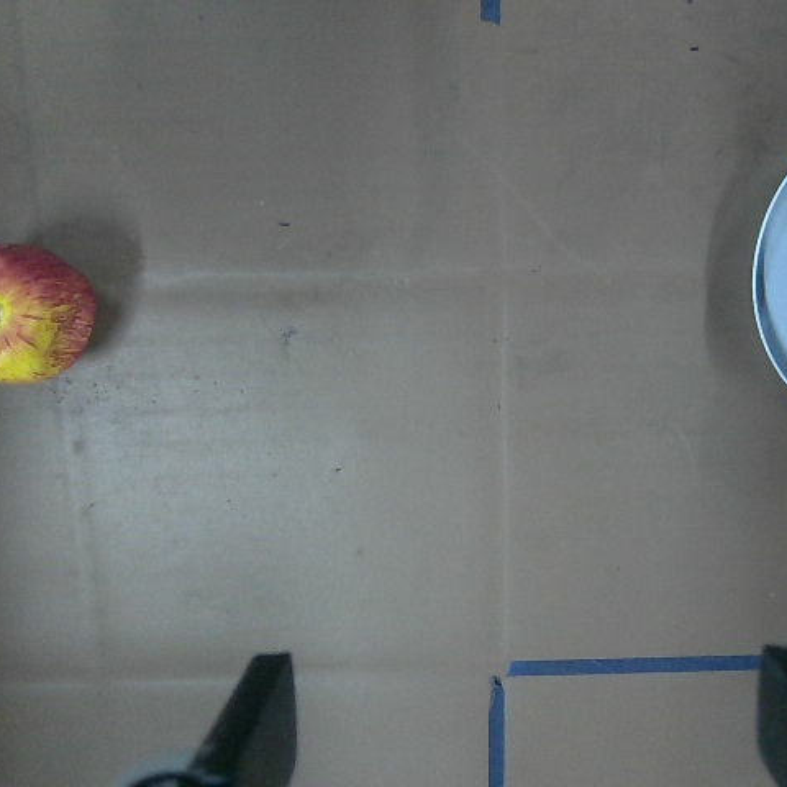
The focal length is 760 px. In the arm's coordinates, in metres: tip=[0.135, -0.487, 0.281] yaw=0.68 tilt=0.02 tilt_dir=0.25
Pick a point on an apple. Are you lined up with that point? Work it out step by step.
Apple: pixel (15, 307)
Spot straight below the gripper: (480, 440)
Error right in the image ≈ -0.224 m
Error up in the image ≈ 0.082 m
Image right, in the arm's axes = (cos(yaw), sin(yaw)) = (cos(0.68), sin(0.68)) = (0.778, 0.629)
Image up, in the arm's axes = (-sin(yaw), cos(yaw)) = (-0.629, 0.778)
Move = error right · image right + error up · image up = -0.224 · (0.778, 0.629) + 0.082 · (-0.629, 0.778) = (-0.226, -0.077) m
Target = tip + move = (0.135, -0.487) + (-0.226, -0.077) = (-0.091, -0.564) m
Length of the move = √((-0.226)² + (-0.077)²) = 0.239 m
Lined up (within 0.02 m)? 0.239 ≥ 0.02, so no
